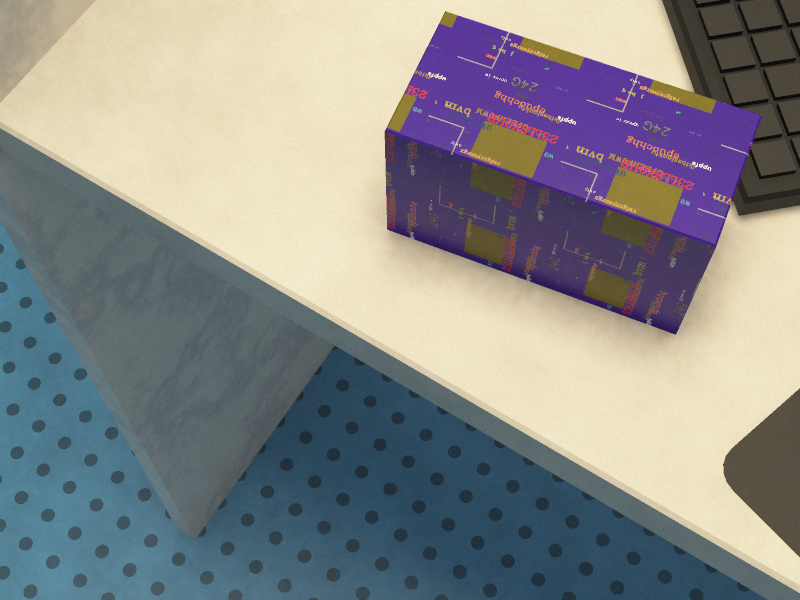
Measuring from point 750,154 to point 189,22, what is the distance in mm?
268

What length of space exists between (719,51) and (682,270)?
0.460ft

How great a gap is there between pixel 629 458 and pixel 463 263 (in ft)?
0.360

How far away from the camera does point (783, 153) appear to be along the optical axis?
0.553 m

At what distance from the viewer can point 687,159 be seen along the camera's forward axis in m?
0.481

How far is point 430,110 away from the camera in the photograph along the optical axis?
491mm

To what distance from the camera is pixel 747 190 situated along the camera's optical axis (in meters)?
0.549

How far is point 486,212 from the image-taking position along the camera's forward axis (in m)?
0.509

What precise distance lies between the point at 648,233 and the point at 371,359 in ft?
0.456

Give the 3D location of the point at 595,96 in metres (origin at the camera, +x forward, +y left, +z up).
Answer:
(0.493, -0.076, 0.079)

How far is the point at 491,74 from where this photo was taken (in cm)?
49.8

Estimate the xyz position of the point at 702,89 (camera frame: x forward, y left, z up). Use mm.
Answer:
(575, -137, 95)

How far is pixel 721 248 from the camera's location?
0.553 metres

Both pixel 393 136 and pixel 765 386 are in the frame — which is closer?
pixel 393 136

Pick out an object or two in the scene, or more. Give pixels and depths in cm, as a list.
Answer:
- box (563, 170): 47.9 cm

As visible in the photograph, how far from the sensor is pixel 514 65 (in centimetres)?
50.0

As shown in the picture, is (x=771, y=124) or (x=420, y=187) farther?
(x=771, y=124)

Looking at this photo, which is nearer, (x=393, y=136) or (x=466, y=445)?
(x=393, y=136)
